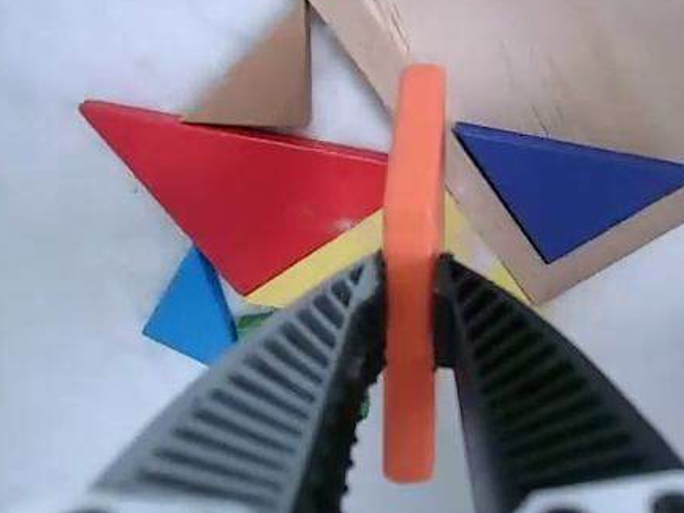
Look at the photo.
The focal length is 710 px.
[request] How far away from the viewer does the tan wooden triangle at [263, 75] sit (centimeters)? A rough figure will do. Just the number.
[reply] 19
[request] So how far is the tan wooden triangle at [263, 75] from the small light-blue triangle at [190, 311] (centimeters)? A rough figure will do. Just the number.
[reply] 8
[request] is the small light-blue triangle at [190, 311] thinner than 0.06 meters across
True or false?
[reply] true
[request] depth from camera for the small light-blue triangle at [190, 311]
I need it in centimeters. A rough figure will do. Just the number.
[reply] 21
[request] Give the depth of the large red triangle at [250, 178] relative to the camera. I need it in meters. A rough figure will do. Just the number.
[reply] 0.20
